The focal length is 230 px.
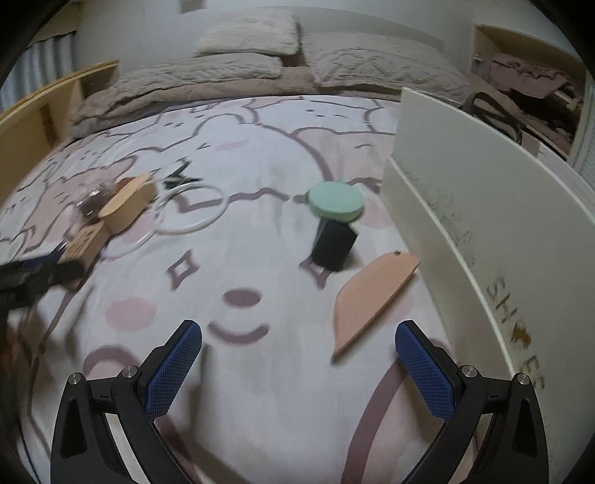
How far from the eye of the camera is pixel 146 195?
20.9 cm

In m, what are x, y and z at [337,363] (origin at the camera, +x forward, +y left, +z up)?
(0.113, -0.020, -0.057)

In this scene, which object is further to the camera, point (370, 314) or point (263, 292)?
point (263, 292)

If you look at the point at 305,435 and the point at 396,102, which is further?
the point at 396,102

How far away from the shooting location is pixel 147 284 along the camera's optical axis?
5.61 inches

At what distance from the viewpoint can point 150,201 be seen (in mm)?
215

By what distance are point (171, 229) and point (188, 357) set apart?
0.131 meters

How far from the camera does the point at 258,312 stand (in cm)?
13.3

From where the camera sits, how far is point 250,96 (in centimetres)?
55.5

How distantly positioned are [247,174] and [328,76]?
1.881ft

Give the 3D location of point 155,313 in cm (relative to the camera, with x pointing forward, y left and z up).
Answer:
(12.8, 9.6, -3.8)

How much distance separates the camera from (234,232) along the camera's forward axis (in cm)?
17.7

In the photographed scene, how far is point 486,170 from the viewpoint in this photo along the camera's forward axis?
81 mm

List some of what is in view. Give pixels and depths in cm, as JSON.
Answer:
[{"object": "flat wooden wedge", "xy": [372, 293], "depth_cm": 12.6}, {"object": "black block", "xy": [332, 247], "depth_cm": 15.1}, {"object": "mint lid", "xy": [336, 201], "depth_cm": 19.3}]

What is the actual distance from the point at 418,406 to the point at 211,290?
144 millimetres

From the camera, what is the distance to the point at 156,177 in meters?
0.254

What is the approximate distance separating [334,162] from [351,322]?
0.208 m

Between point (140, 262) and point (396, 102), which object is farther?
point (396, 102)
